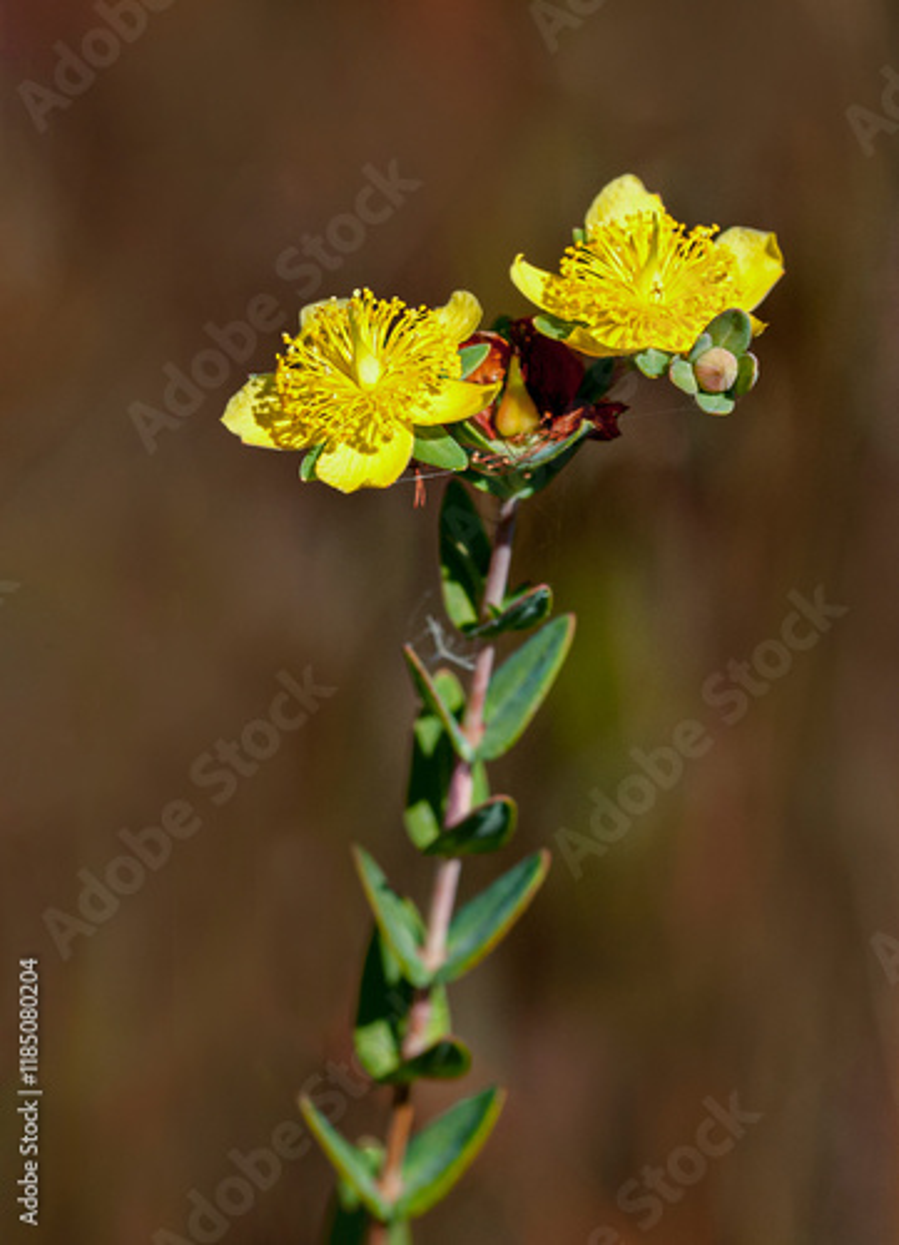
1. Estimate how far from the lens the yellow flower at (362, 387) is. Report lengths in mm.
It's 187 mm away.
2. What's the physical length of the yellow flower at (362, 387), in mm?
It's 24 mm long.
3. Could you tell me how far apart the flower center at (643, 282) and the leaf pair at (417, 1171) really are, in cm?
~8.2 cm
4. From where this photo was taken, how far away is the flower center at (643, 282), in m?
Somewhere near 0.186 m.
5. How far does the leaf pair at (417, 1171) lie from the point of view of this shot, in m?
I'd say 0.172 m.
